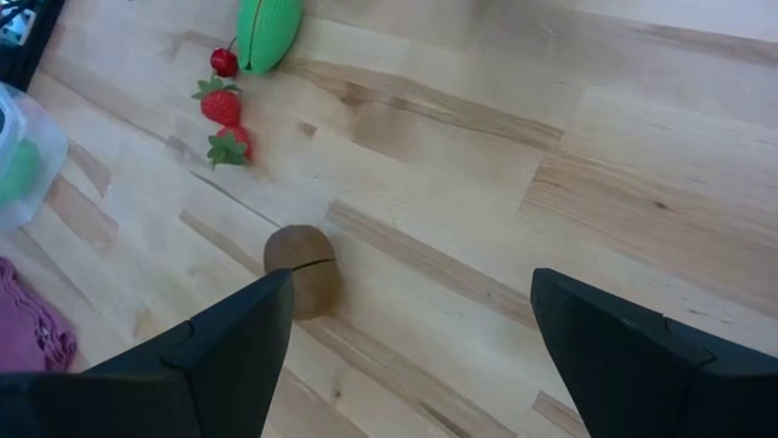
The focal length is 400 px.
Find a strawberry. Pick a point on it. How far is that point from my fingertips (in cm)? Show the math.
Where the fingertips would meet: pixel (425, 284), depth ≈ 10.9 cm
Strawberry: pixel (220, 102), depth ≈ 34.4 cm
Forward = object depth - fingertip depth = 34.4 - 10.9 = 23.5 cm
Right of the fingertips ≈ -15.6 cm
Down from the fingertips ≈ -11.8 cm
Distance = √(forward² + right² + down²) = √(23.5² + (-15.6)² + (-11.8)²) = 30.6 cm
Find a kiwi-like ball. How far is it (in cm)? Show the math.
Location: (298, 247)
Edge pixels: (282, 229), (330, 309)
Apparent size = √((330 - 282)² + (309 - 229)²) = 93 px
Physical size ≈ 6.3 cm
Depth = focal length · physical size / apparent size = 400 · 6.3 / 93 = 27.1 cm
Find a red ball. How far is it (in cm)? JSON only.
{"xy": [223, 59], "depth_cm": 36.0}
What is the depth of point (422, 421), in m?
0.246
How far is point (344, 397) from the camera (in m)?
0.272
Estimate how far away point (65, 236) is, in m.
0.459
